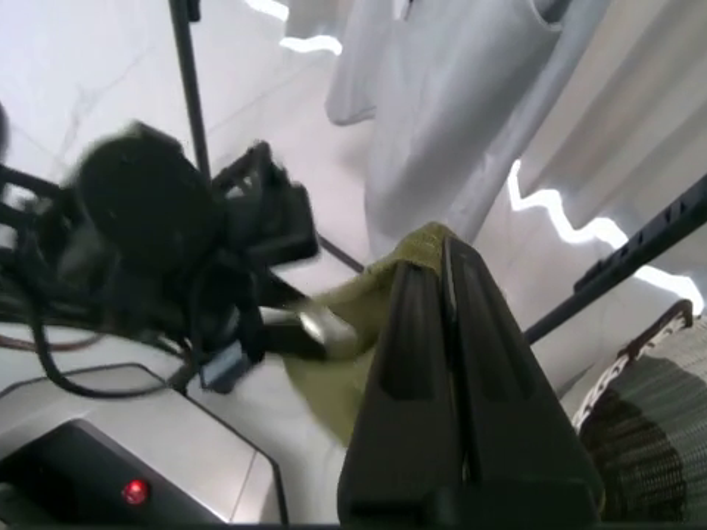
the spot at (81,437) depth value - 62.3 cm
the spot at (268,390) depth - 94.0 cm
range to the spot at (576,248) - 123.7 cm
the spot at (616,451) distance from lens - 93.7 cm
greater camera distance (the spot at (644,455), the spot at (240,100)) - the spot at (240,100)
